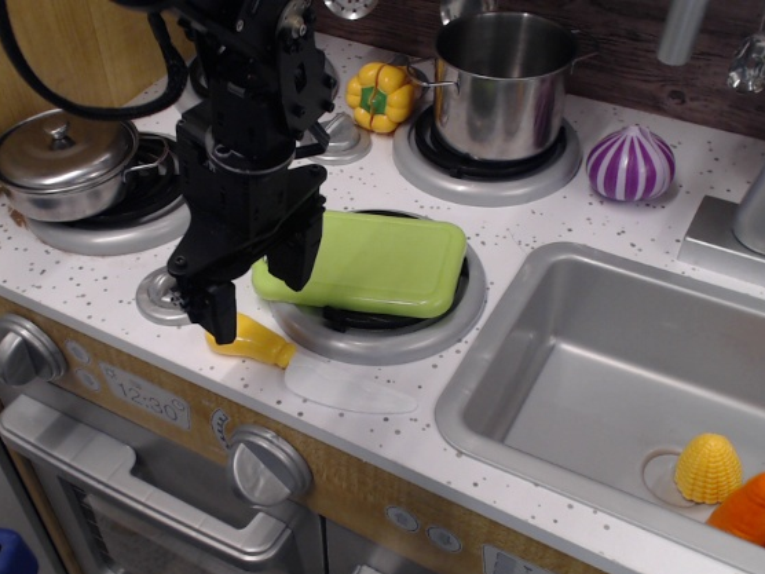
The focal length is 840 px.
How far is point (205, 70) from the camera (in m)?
0.346
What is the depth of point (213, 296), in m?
0.391
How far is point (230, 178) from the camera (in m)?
0.370
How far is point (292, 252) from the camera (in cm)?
44.8
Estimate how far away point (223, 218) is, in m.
0.394
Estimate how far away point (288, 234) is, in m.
0.432
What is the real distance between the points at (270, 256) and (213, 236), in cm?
7.5
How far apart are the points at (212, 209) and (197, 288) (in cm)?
3.8
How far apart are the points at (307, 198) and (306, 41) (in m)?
0.116
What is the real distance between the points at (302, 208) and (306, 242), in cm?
1.8
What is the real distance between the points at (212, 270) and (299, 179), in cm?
6.8
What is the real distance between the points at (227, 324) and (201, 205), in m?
0.059
